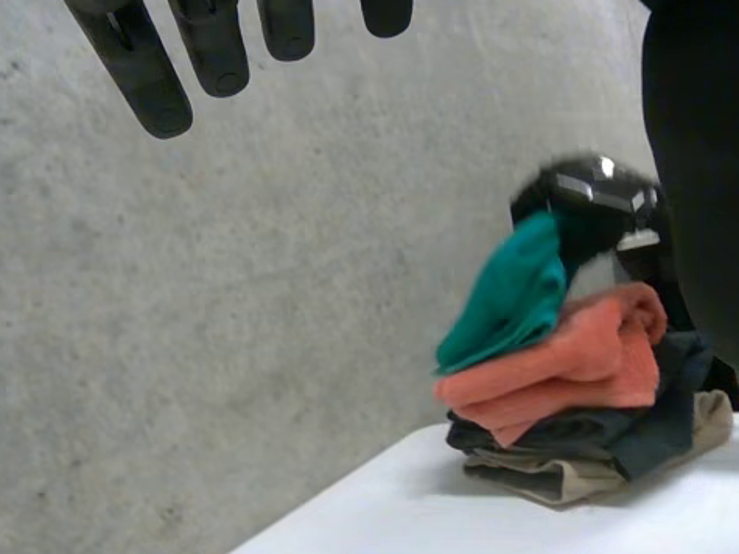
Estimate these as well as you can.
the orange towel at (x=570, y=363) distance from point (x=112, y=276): 19 inches
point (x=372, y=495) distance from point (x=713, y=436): 16 inches
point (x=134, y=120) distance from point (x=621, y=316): 23 inches
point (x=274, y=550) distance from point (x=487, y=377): 12 inches
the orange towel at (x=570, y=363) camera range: 21 inches
